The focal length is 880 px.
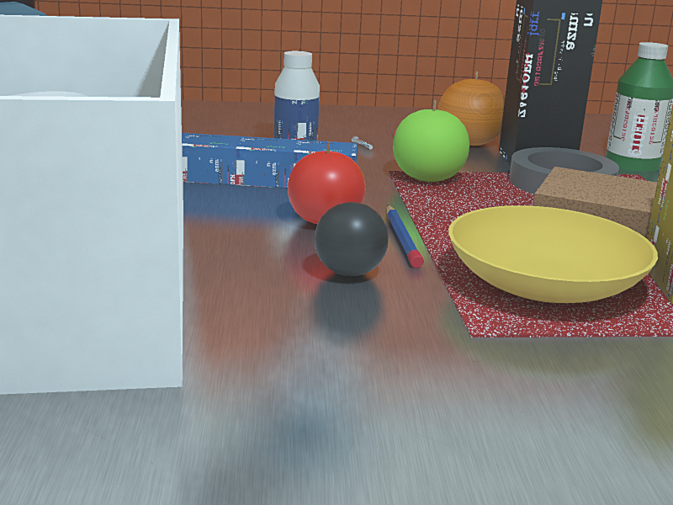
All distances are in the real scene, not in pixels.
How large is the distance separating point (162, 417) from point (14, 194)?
0.472ft

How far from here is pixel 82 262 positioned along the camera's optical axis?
479mm

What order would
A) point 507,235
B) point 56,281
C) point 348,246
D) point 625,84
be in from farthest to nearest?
1. point 625,84
2. point 507,235
3. point 348,246
4. point 56,281

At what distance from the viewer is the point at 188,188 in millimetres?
854

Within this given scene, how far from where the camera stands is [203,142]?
0.868 m

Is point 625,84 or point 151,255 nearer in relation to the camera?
point 151,255

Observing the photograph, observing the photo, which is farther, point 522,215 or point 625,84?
point 625,84

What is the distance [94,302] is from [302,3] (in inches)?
34.32

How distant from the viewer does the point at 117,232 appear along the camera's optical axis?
0.476 meters

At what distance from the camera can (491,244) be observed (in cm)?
71.4

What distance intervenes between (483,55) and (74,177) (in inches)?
37.50

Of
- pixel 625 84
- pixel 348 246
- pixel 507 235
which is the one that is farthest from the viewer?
pixel 625 84

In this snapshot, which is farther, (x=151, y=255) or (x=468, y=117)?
(x=468, y=117)

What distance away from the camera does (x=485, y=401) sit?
519 mm

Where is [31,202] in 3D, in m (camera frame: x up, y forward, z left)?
(0.026, 0.463, 0.160)

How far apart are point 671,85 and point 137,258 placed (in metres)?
0.691

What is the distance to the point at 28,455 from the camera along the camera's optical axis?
0.450 metres

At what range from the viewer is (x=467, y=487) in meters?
0.442

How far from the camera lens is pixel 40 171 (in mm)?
457

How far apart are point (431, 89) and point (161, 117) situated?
0.915 m

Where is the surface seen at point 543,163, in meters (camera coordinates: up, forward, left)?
(0.095, 0.947, -0.223)

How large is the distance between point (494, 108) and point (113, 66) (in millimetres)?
461

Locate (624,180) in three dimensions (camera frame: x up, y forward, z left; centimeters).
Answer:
(6.5, 79.4, -26.0)
